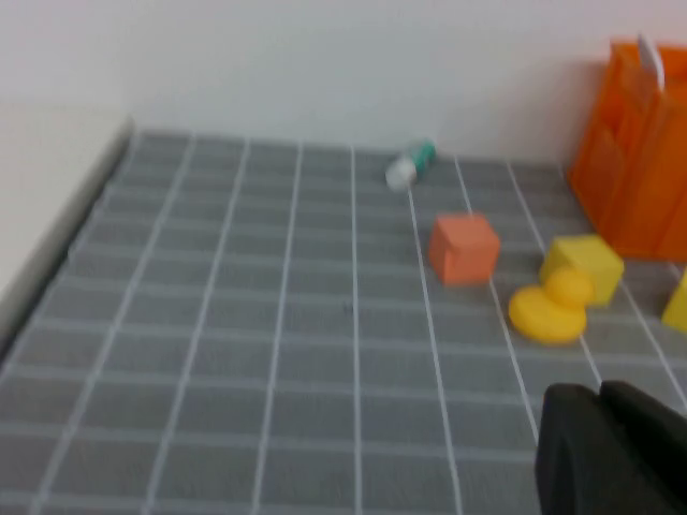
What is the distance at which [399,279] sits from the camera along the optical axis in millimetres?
475

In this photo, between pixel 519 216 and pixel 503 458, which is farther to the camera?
pixel 519 216

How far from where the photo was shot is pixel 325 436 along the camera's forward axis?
353 millimetres

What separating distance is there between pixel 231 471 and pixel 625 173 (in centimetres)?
35.9

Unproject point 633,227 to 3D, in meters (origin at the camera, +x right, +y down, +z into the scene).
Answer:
(0.224, -0.029, 0.498)

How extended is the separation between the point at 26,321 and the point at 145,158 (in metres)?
0.213

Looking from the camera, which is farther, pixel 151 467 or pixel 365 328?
pixel 365 328

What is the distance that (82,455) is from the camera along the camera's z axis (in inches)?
13.13

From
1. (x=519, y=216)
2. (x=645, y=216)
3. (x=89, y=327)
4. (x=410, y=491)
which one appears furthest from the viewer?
(x=519, y=216)

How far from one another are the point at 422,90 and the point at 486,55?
64mm

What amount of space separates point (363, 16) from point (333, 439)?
0.380 metres

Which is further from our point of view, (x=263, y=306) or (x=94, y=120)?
(x=94, y=120)

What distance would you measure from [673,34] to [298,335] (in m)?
0.425

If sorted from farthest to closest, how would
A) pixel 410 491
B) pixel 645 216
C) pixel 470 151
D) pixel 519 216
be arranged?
1. pixel 470 151
2. pixel 519 216
3. pixel 645 216
4. pixel 410 491

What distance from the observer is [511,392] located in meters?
0.390

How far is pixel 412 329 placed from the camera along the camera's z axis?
1.412ft

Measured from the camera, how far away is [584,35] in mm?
569

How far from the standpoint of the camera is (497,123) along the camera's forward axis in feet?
2.042

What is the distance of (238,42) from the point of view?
1.926 feet

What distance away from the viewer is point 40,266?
463mm

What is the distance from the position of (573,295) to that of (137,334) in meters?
0.276

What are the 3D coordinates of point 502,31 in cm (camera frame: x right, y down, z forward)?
(14.2, -20.5, 57.0)

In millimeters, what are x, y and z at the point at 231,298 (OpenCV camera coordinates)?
(-74, 22, 443)
